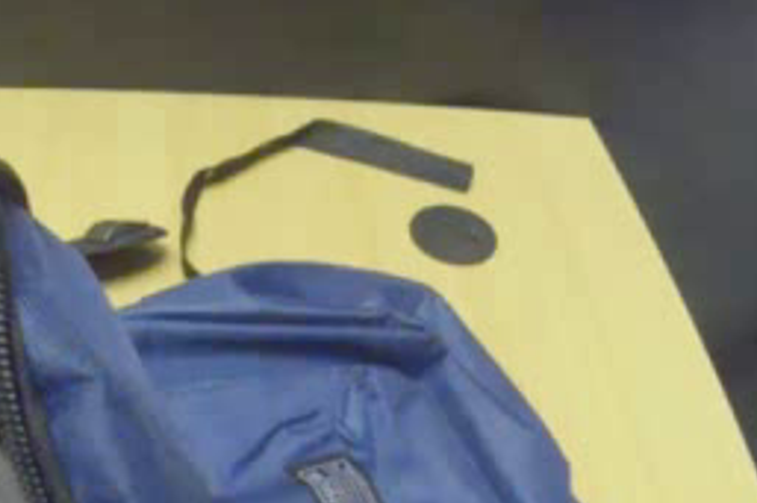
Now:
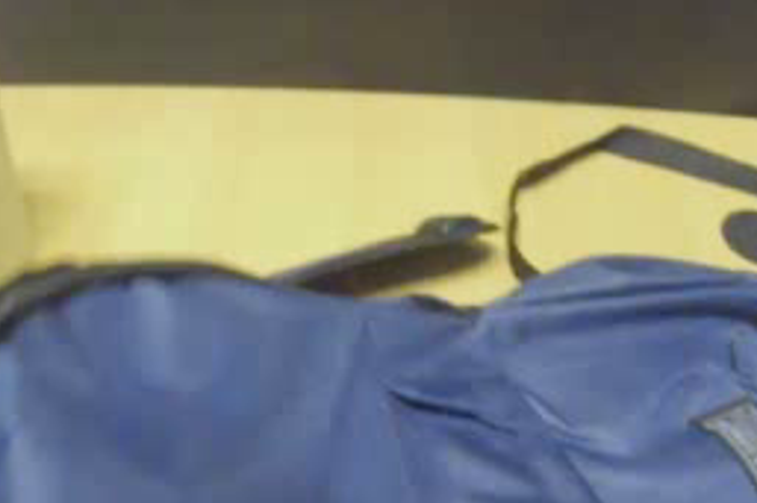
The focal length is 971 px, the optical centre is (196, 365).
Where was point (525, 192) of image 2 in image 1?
[205, 192]
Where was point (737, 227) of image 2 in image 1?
[427, 224]
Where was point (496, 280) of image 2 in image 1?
[164, 283]
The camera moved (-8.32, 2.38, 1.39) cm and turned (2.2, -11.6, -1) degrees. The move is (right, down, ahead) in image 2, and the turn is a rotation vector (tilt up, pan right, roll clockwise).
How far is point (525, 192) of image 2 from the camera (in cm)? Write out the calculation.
Same point in image 1: (205, 192)
Lens distortion: too large to triangulate
Estimated depth ~ 59.0 cm
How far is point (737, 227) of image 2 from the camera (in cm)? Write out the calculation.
Same point in image 1: (427, 224)
Lens distortion: too large to triangulate
Estimated depth ~ 54.8 cm
